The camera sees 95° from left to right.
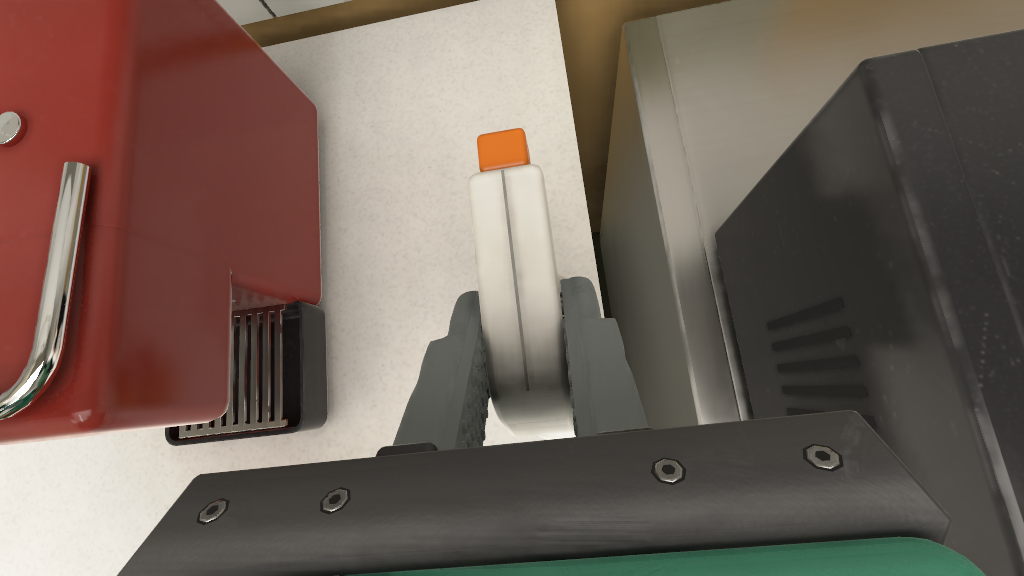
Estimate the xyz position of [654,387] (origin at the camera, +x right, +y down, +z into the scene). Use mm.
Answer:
(208, 145, 689)

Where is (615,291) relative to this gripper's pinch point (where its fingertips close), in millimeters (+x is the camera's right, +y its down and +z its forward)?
(230, 1, 908)

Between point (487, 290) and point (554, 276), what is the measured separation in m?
0.020

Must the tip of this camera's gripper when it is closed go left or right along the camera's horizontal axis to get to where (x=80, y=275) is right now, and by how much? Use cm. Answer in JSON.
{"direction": "left", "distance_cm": 22.3}

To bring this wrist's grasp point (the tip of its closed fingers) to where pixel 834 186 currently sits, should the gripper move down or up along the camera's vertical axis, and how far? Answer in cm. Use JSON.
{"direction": "up", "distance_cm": 6.2}

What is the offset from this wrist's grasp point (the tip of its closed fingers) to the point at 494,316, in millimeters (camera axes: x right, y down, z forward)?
(-11, 1, -27)

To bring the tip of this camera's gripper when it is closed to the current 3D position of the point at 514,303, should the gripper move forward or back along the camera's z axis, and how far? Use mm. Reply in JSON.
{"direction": "back", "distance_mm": 27}

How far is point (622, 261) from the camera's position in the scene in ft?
2.824

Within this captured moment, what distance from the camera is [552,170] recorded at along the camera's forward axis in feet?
1.490

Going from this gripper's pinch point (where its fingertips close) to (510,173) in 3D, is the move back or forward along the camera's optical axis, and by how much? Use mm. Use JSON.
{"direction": "back", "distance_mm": 20}

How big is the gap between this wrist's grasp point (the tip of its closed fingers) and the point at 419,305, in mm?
297

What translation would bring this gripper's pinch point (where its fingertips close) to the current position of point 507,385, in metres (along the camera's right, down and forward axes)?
(-0.007, 0.021, -0.030)

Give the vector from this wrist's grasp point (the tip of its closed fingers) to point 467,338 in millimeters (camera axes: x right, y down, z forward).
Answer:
(-18, 7, -30)

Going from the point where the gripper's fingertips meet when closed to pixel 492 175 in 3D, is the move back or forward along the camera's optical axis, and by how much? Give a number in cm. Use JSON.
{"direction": "back", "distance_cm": 1.9}

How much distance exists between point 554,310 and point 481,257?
1.07 inches

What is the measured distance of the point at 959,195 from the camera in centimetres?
19.9

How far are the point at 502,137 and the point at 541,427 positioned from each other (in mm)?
94

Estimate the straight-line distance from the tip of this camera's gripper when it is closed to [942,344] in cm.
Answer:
17.4

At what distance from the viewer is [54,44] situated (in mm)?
274

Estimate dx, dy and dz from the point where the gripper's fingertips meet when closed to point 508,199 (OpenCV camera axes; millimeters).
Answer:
(-6, -34, -21)
